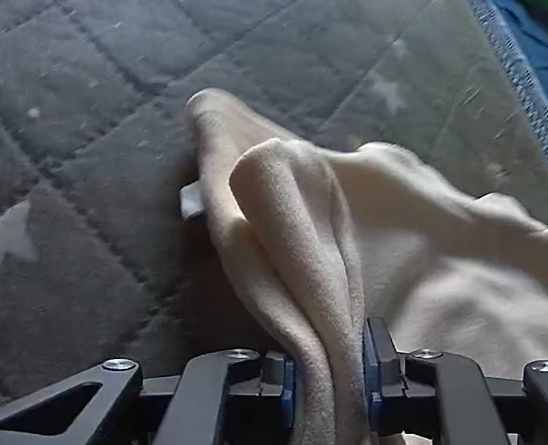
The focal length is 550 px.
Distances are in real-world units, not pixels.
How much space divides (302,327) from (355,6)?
0.248 m

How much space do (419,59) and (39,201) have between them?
26.3 cm

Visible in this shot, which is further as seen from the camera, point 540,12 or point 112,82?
point 540,12

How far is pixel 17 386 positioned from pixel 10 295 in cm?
2.5

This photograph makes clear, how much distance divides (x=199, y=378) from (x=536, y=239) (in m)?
0.194

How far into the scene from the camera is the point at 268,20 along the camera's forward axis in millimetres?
263

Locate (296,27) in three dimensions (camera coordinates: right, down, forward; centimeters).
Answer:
(1.1, -10.0, 27.3)

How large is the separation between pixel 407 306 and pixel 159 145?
0.344 ft

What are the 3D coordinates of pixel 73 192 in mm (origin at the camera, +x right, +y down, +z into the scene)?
(-62, -9, 163)

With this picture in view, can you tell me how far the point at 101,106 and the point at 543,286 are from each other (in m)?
0.208

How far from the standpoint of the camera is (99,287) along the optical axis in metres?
0.154

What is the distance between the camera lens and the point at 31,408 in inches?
3.14

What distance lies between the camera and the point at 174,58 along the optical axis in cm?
21.4

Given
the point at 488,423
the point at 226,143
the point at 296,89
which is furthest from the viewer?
the point at 296,89

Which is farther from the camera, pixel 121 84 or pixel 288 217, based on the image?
pixel 121 84

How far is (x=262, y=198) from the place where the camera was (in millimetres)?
149

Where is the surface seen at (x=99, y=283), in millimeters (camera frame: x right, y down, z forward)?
(-51, 18, 154)

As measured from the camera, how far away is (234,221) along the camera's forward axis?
0.504 ft

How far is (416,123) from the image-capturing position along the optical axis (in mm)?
296

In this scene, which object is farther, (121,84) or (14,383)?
(121,84)

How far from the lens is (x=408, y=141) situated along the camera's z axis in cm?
28.1

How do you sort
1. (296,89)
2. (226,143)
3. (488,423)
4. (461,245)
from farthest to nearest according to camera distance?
(296,89) > (461,245) > (226,143) > (488,423)

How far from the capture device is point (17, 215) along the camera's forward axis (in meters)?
0.149
